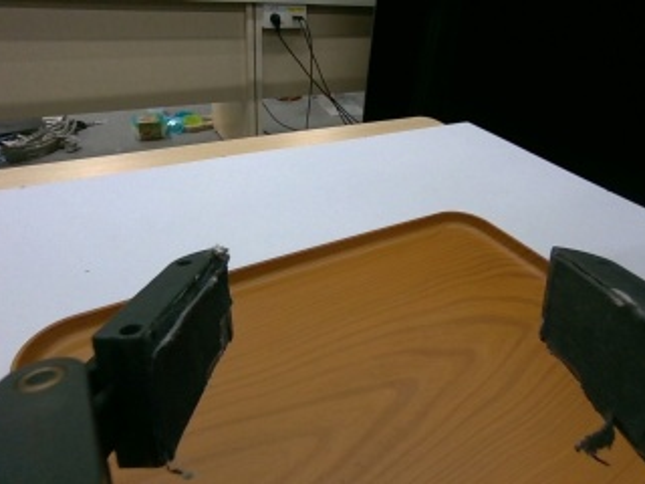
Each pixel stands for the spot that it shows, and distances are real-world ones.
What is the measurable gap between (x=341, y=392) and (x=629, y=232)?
0.369 m

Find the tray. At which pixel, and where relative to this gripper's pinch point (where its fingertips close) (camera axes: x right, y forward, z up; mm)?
[379,333], offset (23, 188, -56)

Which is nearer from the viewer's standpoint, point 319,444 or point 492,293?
point 319,444

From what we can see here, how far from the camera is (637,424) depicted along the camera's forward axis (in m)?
0.066

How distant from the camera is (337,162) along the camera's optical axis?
21.24 inches

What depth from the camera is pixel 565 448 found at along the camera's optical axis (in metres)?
0.235

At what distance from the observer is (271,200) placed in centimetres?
45.2

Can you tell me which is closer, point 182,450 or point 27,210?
point 182,450

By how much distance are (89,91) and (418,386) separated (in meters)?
1.587

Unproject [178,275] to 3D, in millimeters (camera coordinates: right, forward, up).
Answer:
(-25, 80, -6)

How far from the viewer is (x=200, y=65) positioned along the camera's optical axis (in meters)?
1.594

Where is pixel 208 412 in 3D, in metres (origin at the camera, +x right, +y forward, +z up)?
(-0.063, 0.247, -0.095)

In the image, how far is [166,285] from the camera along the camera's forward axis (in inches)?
3.00

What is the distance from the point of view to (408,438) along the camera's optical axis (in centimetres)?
23.7

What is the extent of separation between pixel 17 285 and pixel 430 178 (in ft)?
1.345

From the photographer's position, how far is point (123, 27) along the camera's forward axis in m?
1.434

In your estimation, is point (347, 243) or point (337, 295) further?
point (347, 243)

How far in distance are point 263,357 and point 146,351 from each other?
0.226 meters
